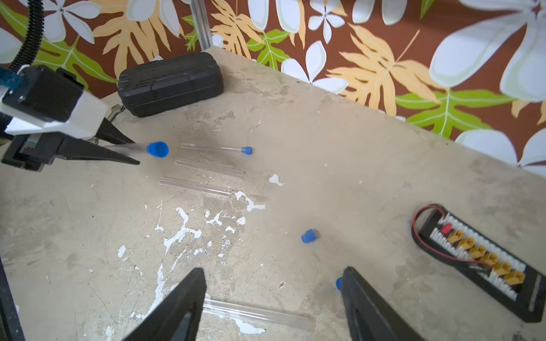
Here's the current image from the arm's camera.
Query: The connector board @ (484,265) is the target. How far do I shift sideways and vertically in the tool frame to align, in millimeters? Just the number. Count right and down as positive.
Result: (+287, +136)
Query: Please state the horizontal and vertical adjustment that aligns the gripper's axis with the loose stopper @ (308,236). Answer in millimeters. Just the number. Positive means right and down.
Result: (+55, +130)
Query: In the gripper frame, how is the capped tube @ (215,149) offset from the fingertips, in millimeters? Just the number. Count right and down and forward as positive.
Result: (-128, +64, +335)
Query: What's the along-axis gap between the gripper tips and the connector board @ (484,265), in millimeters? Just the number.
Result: 117
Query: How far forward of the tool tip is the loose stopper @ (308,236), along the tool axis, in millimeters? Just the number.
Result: 159
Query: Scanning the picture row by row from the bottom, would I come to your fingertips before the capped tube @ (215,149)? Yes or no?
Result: yes
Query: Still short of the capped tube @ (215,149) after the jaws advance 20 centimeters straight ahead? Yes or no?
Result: yes
